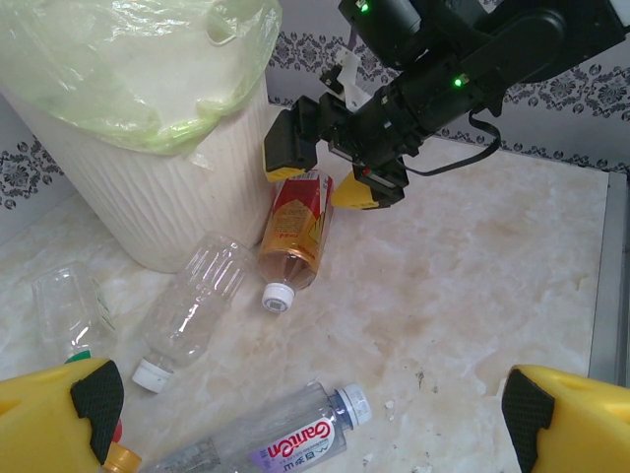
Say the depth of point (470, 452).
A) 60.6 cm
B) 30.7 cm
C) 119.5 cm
B
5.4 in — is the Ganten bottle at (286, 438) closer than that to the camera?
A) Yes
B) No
B
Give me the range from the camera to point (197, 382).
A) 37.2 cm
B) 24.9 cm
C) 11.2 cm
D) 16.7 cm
A
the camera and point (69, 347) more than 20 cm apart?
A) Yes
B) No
A
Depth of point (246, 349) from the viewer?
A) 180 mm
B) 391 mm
B
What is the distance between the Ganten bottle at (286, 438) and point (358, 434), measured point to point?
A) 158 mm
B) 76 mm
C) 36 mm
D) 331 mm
B
